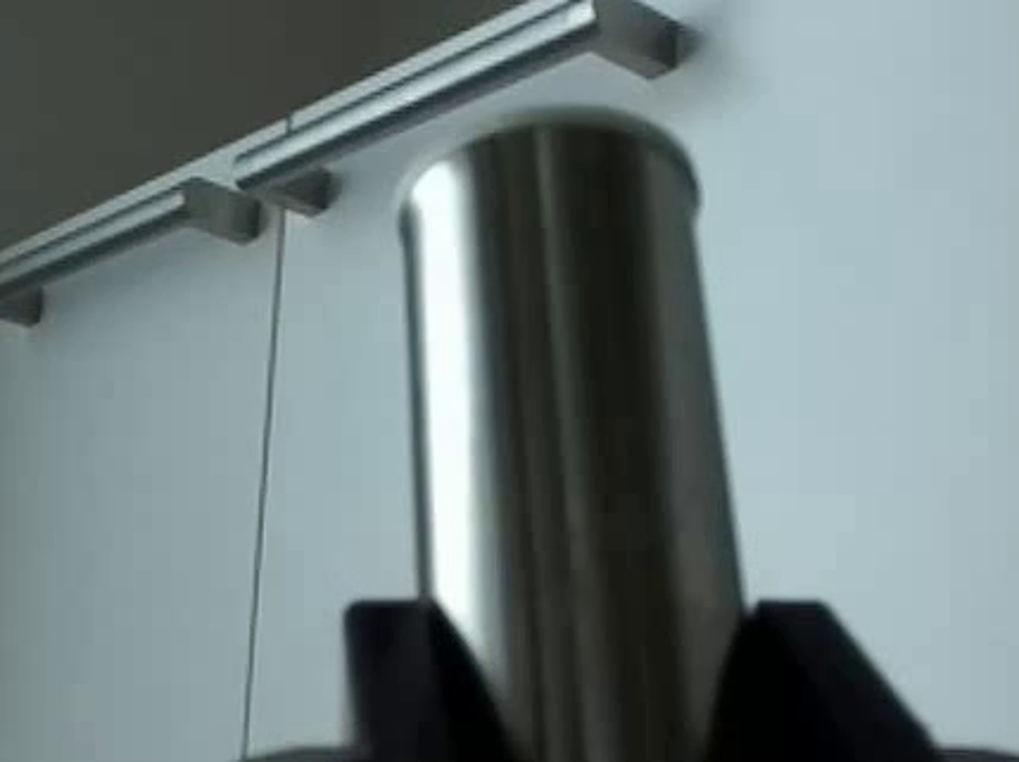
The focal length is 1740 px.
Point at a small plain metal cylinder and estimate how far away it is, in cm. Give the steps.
Position in the image: (568, 421)
Endpoints: (420, 556), (729, 520)
Apparent span = sqrt((729 - 420)^2 + (556 - 520)^2) = 311 px
Physical span ≈ 2.9 cm
Distance = focal length * physical span / apparent span = 1740 * 2.9 / 311 = 16.2 cm
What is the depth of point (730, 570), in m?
0.163
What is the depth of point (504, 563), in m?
0.158
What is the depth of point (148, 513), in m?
0.656
